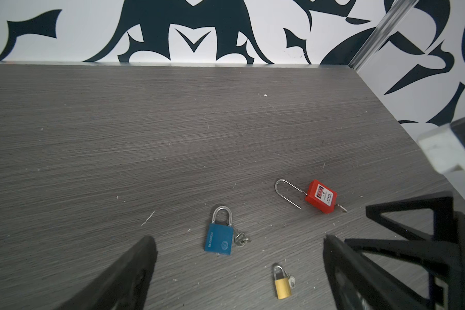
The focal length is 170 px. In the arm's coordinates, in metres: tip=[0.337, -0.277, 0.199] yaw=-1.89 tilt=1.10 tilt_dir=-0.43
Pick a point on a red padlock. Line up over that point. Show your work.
Red padlock: at (319, 196)
Going straight down, the gripper lands at: (208, 268)
Error right in the image ~ 0.188 m
Error up in the image ~ 0.099 m
Image right, in the arm's axes = (cos(yaw), sin(yaw)) = (cos(-1.89), sin(-1.89)) = (-0.314, -0.949)
Image up, in the arm's axes = (-sin(yaw), cos(yaw)) = (0.949, -0.314)
Move = error right * image right + error up * image up = 0.188 * (-0.314, -0.949) + 0.099 * (0.949, -0.314) = (0.035, -0.209) m
Target = tip + move = (0.337, -0.277) + (0.035, -0.209) = (0.372, -0.486) m
Distance to move = sqrt(0.035**2 + (-0.209)**2) = 0.212 m
Lined up before moving (within 0.02 m)? 0.212 >= 0.02, so no
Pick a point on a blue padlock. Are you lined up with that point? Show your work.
Blue padlock: at (219, 235)
Going straight down, the gripper lands at: (208, 268)
Error right in the image ~ 0.013 m
Error up in the image ~ 0.037 m
Image right, in the arm's axes = (cos(yaw), sin(yaw)) = (cos(-1.89), sin(-1.89)) = (-0.314, -0.949)
Image up, in the arm's axes = (-sin(yaw), cos(yaw)) = (0.949, -0.314)
Move = error right * image right + error up * image up = 0.013 * (-0.314, -0.949) + 0.037 * (0.949, -0.314) = (0.031, -0.024) m
Target = tip + move = (0.337, -0.277) + (0.031, -0.024) = (0.368, -0.301) m
Distance to move = sqrt(0.031**2 + (-0.024)**2) = 0.039 m
Lined up (within 0.02 m)? 0.039 >= 0.02, so no
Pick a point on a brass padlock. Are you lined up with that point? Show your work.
Brass padlock: at (283, 291)
Going straight down, the gripper lands at: (208, 268)
Error right in the image ~ 0.104 m
Error up in the image ~ -0.026 m
Image right, in the arm's axes = (cos(yaw), sin(yaw)) = (cos(-1.89), sin(-1.89)) = (-0.314, -0.949)
Image up, in the arm's axes = (-sin(yaw), cos(yaw)) = (0.949, -0.314)
Move = error right * image right + error up * image up = 0.104 * (-0.314, -0.949) + (-0.026) * (0.949, -0.314) = (-0.057, -0.091) m
Target = tip + move = (0.337, -0.277) + (-0.057, -0.091) = (0.280, -0.368) m
Distance to move = sqrt((-0.057)**2 + (-0.091)**2) = 0.107 m
Lined up (within 0.02 m)? 0.107 >= 0.02, so no
